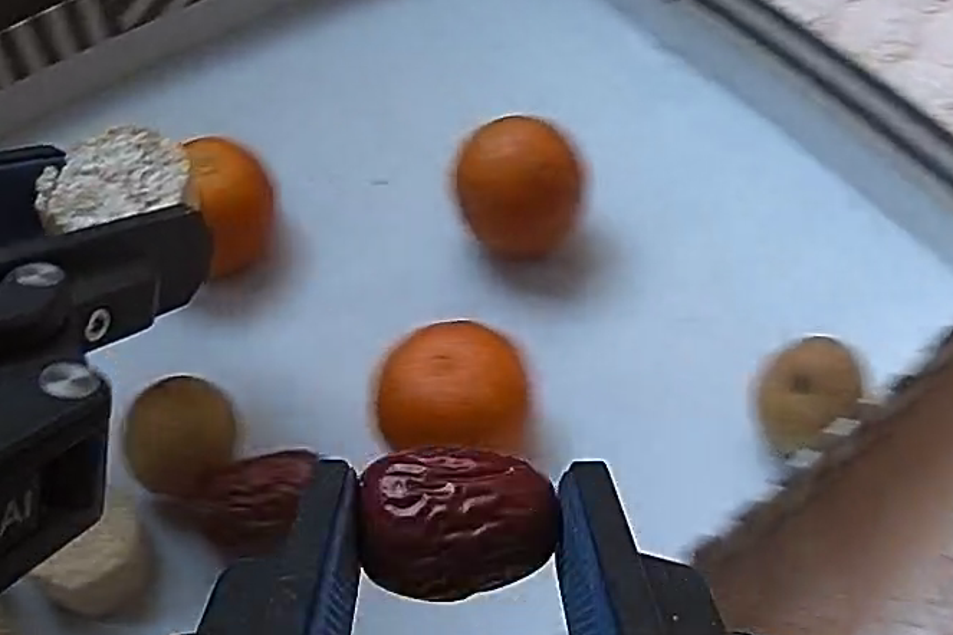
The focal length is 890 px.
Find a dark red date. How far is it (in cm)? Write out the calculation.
Position in the image: (453, 519)
Edge pixels: (458, 447), (458, 598)
Size in pixels = 598 - 447 = 151 px
Physical size ~ 2.0 cm
Depth = focal length * physical size / size in pixels = 890 * 2.0 / 151 = 11.8 cm
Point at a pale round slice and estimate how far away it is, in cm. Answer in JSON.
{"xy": [102, 572], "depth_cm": 15.0}
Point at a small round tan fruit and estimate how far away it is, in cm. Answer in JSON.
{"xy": [183, 428], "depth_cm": 16.4}
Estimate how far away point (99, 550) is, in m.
0.153
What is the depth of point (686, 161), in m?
0.232
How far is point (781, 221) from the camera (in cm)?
21.7
